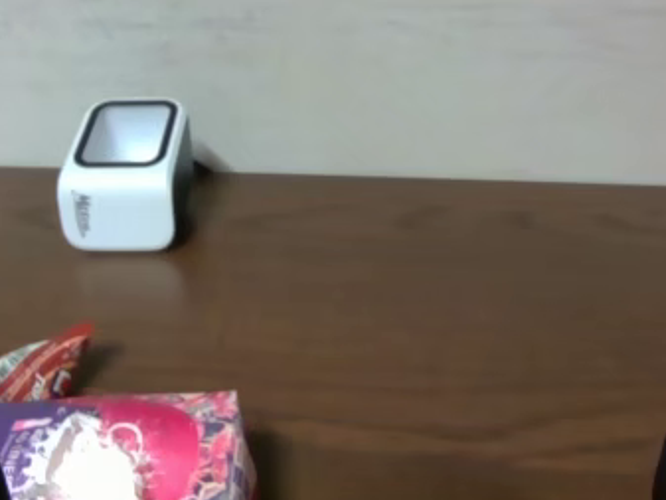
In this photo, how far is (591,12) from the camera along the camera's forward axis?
20.72 inches

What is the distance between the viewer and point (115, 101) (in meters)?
0.530

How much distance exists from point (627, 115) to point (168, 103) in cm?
39.1

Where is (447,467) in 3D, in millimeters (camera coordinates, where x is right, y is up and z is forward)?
(55, -105, 309)

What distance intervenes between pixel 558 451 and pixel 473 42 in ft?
1.178

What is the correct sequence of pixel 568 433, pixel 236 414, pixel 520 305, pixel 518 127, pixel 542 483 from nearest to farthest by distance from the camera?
pixel 236 414 < pixel 542 483 < pixel 568 433 < pixel 520 305 < pixel 518 127

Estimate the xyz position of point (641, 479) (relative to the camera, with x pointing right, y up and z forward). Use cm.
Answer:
(14.5, -10.8, 30.0)

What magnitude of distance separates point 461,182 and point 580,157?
0.107 meters

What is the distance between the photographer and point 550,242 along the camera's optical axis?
0.498 m

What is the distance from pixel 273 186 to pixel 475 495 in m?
0.366

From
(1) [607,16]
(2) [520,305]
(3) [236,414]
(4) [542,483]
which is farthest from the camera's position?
(1) [607,16]

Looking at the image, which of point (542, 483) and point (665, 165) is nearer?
point (542, 483)

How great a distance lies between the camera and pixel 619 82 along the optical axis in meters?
0.550

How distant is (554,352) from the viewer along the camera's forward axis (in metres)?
0.383

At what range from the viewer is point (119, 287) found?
45.0 cm

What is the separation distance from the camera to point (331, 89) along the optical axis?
0.579 meters

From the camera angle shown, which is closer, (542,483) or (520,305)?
(542,483)

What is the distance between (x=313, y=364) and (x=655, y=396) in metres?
0.189

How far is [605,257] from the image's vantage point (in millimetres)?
476

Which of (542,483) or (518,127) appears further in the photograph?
(518,127)

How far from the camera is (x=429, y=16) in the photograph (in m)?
0.540

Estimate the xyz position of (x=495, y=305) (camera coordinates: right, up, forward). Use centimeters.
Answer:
(10.7, -3.7, 42.7)

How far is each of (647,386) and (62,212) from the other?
407mm
